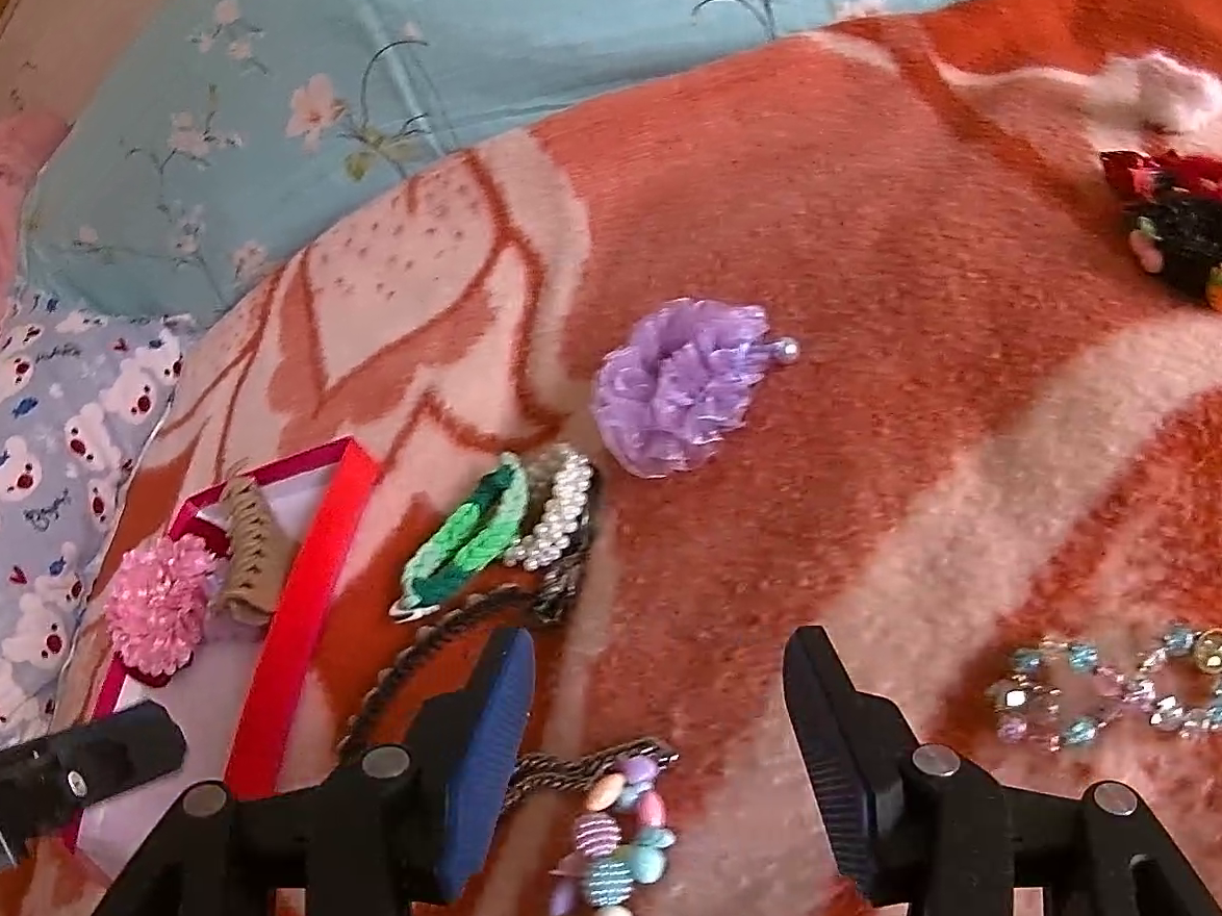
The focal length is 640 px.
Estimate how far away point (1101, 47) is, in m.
0.283
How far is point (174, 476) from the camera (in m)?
0.486
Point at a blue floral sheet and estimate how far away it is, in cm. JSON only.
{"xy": [340, 48], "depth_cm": 38.1}
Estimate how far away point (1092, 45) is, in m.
0.288
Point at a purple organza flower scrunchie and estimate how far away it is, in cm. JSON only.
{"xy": [670, 391], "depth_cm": 24.3}
